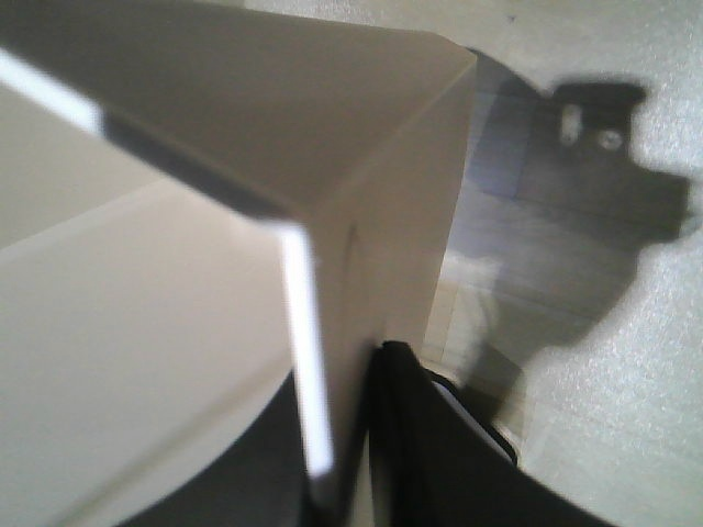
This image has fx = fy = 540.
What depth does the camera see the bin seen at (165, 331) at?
32.2 cm
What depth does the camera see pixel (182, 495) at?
7.2 cm
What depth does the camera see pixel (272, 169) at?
8.7 cm
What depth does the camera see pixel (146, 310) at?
33.5 cm
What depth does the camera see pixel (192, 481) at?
7.6 cm
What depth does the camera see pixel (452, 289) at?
77.1 cm
